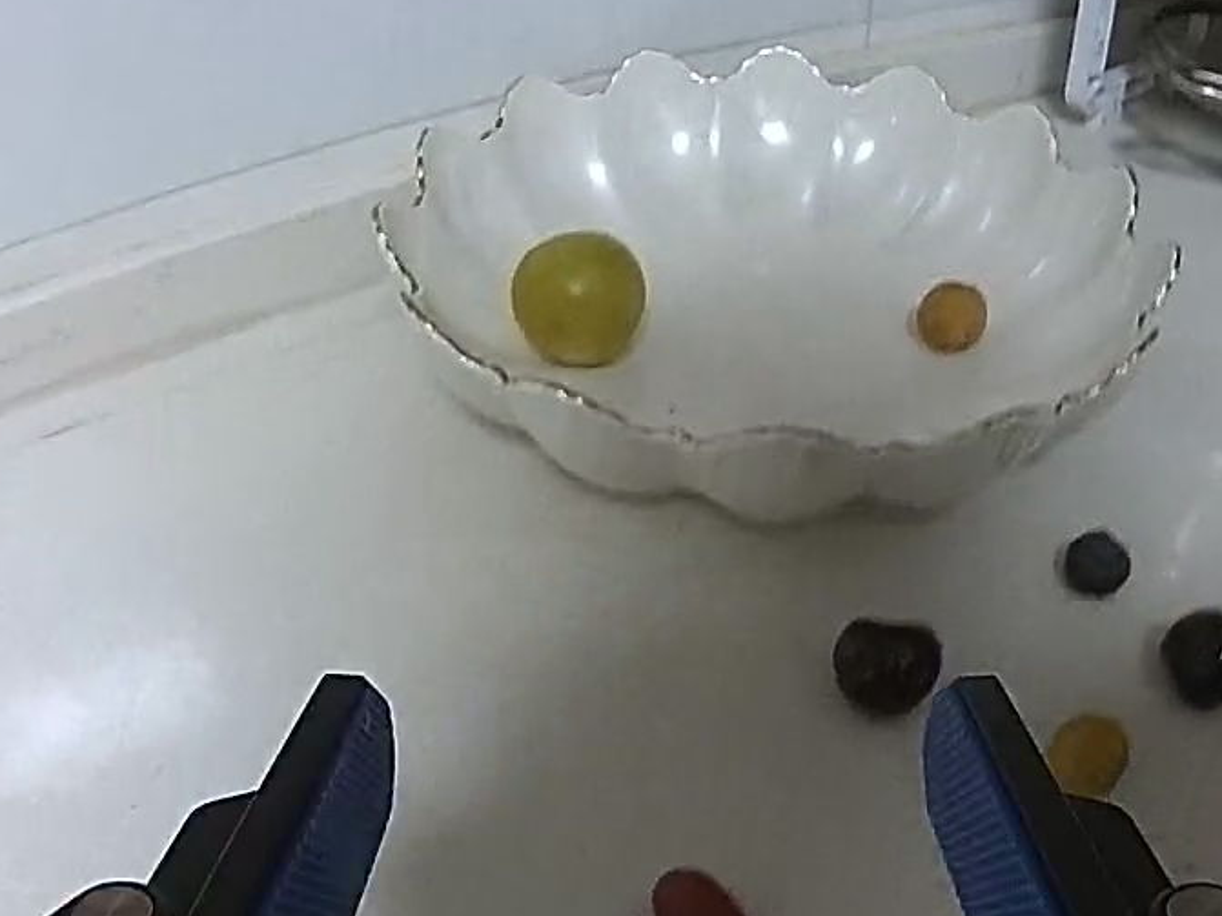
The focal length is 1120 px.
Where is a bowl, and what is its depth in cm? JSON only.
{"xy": [785, 204], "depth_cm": 49.9}
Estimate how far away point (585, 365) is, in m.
0.407
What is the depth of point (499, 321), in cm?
41.3
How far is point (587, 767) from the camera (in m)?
0.289
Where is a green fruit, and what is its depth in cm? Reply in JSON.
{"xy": [574, 295], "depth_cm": 39.2}
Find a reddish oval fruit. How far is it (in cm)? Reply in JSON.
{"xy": [694, 911], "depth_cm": 24.1}
